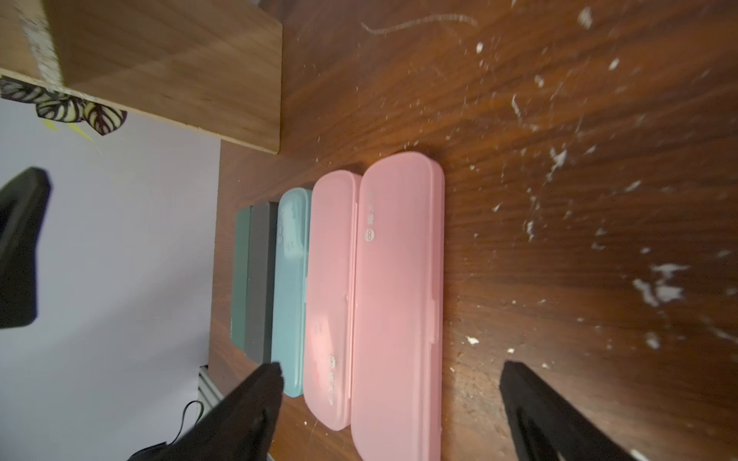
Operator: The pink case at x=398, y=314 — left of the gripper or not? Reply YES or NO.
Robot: NO
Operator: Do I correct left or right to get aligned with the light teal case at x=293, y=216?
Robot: left
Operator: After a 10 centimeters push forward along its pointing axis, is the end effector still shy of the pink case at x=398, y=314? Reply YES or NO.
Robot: NO
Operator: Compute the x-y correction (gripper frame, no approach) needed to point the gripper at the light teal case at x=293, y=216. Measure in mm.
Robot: left 110 millimeters, then down 36 millimeters
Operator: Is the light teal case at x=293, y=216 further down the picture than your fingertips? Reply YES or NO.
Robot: NO
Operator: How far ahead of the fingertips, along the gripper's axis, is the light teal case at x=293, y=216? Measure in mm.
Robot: 224 millimeters
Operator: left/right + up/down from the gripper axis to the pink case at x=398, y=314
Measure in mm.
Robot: right 11 millimeters, then down 45 millimeters
